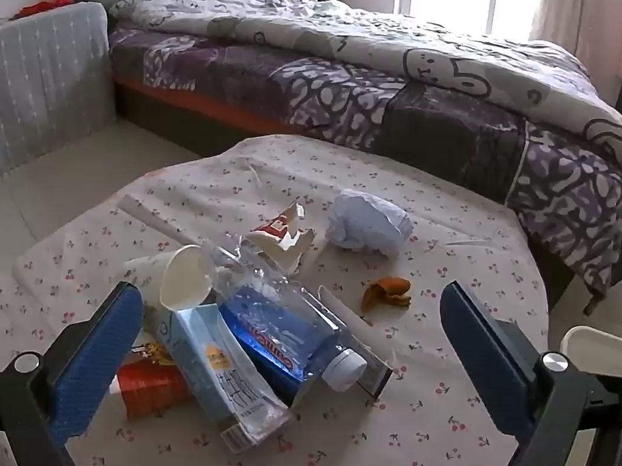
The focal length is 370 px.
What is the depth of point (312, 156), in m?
0.632
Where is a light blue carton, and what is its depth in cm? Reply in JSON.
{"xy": [216, 367], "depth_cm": 24.2}
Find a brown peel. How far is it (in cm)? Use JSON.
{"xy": [390, 288], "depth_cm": 36.5}
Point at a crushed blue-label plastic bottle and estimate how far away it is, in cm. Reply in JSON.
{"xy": [288, 331], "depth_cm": 28.2}
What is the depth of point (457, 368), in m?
0.297
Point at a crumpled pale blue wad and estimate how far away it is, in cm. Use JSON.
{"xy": [368, 224], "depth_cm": 39.8}
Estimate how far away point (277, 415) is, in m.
0.236
